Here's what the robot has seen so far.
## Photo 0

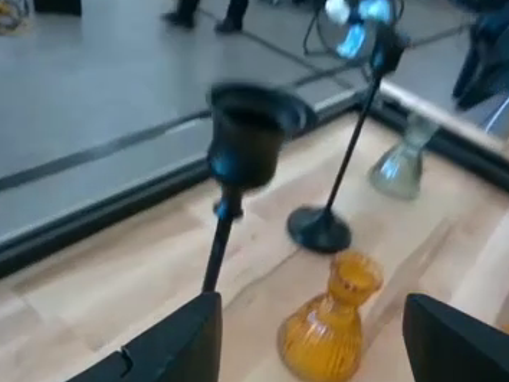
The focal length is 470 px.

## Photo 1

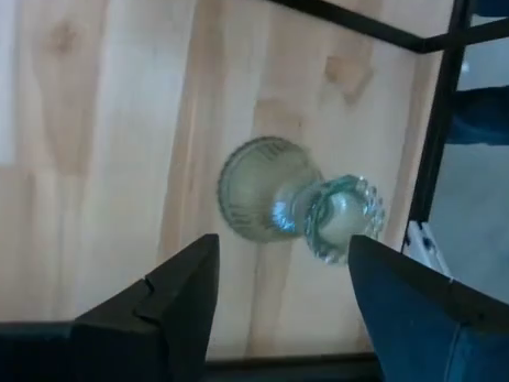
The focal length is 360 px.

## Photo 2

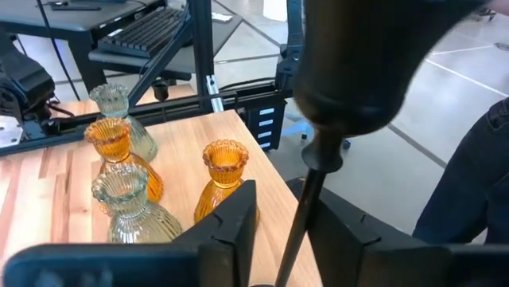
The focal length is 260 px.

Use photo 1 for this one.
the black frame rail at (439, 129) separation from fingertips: 22.0 centimetres.
